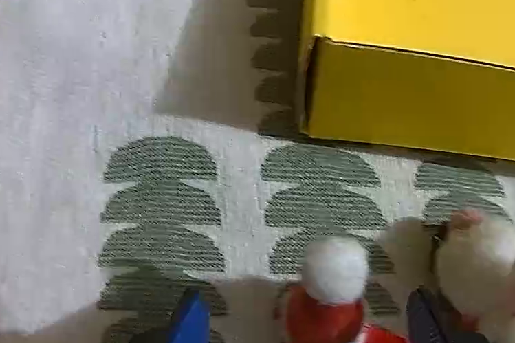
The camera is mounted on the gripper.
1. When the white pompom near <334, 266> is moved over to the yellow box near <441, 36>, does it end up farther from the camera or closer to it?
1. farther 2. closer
1.
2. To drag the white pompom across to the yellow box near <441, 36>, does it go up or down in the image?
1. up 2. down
1.
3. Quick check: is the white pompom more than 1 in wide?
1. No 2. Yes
1.
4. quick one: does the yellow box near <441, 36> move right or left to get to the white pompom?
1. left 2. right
1.
